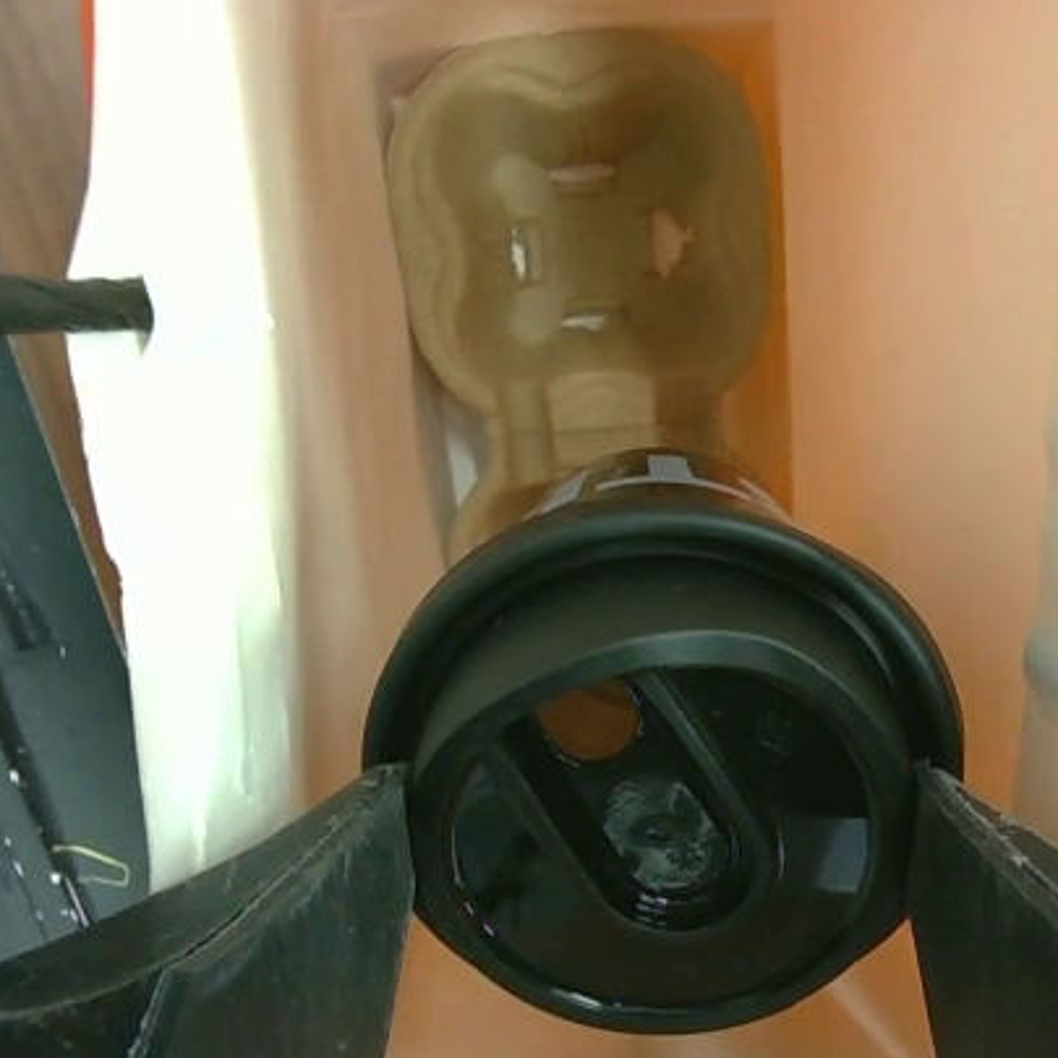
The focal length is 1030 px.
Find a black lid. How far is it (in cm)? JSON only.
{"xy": [659, 711], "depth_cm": 13.1}
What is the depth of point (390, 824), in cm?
11.7
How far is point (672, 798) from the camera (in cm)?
14.0
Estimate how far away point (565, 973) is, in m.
0.147
